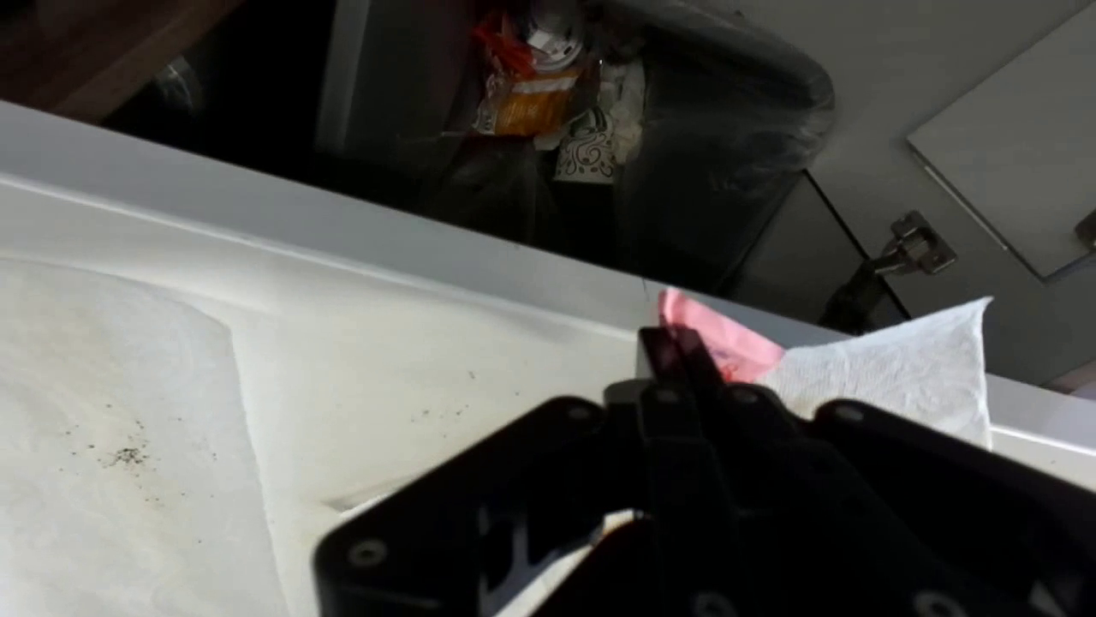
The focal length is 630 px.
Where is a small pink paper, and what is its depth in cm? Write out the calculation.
Location: (733, 340)
Endpoints: (659, 311), (768, 371)
Apparent size = sqrt((768 - 659)**2 + (371 - 311)**2) = 124 px
Actual size ~ 3.6 cm
Distance from the camera = focal length * actual size / apparent size = 630 * 3.6 / 124 = 18.3 cm
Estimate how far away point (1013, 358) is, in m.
0.352
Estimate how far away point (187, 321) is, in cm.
20.6
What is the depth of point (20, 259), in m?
0.198
